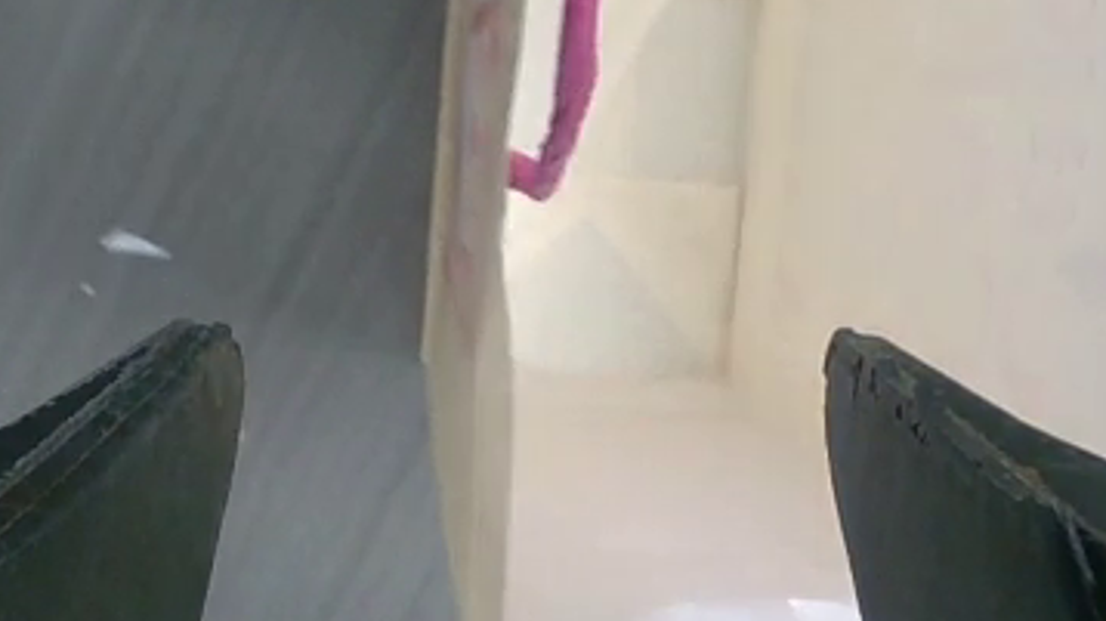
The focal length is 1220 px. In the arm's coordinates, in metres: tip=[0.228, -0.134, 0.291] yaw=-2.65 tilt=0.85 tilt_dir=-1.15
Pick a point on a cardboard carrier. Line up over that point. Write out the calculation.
Cardboard carrier: at (968, 1)
Where the gripper would land: (521, 334)
Error right in the picture ~ 0.110 m
Error up in the picture ~ 0.060 m
Picture right, in the arm's axes = (cos(yaw), sin(yaw)) = (cos(-2.65), sin(-2.65)) = (-0.882, -0.472)
Picture up, in the arm's axes = (-sin(yaw), cos(yaw)) = (0.472, -0.882)
Move = error right * picture right + error up * picture up = 0.110 * (-0.882, -0.472) + 0.060 * (0.472, -0.882) = (-0.069, -0.105) m
Goal = tip + move = (0.228, -0.134) + (-0.069, -0.105) = (0.159, -0.239) m
Distance to move = sqrt((-0.069)**2 + (-0.105)**2) = 0.126 m
Already lined up (within 0.02 m)? 0.126 >= 0.02, so no
